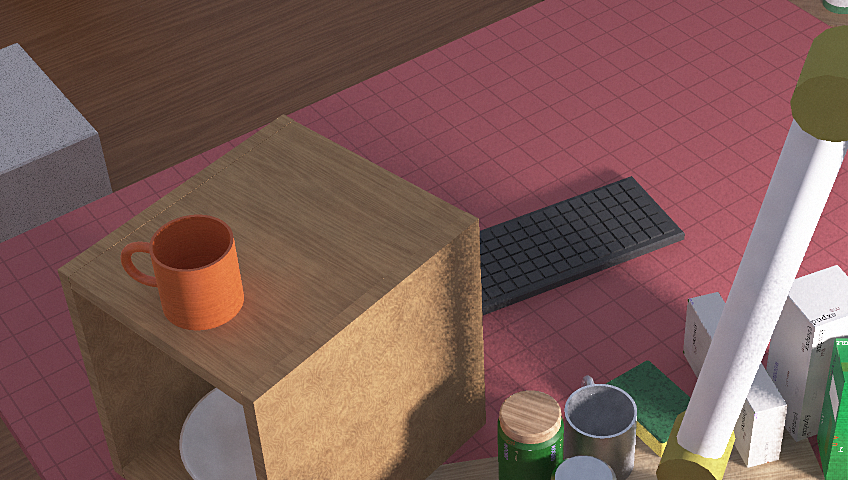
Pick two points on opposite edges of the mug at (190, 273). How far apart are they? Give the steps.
True size ~ 10.8 cm
Edge pixels: (164, 225), (219, 325)
Apparent size = sqrt((219 - 164)**2 + (325 - 225)**2) = 114 px
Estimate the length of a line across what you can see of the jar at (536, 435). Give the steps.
True size ~ 6.7 cm
Edge pixels: (497, 435), (563, 435)
Apparent size = 563 - 497 = 66 px
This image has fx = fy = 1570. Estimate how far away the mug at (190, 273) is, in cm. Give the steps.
Distance = focal length * true size / apparent size = 1570 * 10.8 / 114 = 148.7 cm
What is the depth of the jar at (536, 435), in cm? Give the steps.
Distance = focal length * true size / apparent size = 1570 * 6.7 / 66 = 159.4 cm
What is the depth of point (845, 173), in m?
2.088
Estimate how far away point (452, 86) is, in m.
2.274
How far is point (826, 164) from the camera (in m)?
1.286
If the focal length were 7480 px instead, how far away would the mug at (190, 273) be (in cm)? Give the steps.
Distance = focal length * true size / apparent size = 7480 * 10.8 / 114 = 708.6 cm
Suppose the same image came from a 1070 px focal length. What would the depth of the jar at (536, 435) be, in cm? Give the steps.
Distance = focal length * true size / apparent size = 1070 * 6.7 / 66 = 108.6 cm
